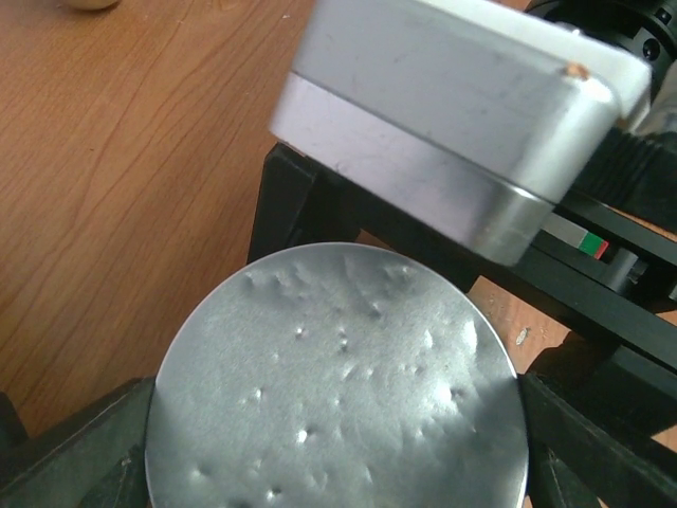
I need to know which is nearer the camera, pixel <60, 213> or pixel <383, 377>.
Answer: pixel <383, 377>
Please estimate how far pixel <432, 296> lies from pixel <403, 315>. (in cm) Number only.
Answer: 0.9
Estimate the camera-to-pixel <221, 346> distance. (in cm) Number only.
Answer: 9.6
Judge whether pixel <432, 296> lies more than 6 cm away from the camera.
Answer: Yes.
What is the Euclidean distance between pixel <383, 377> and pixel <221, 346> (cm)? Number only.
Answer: 3.8
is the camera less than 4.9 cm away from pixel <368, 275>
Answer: No.
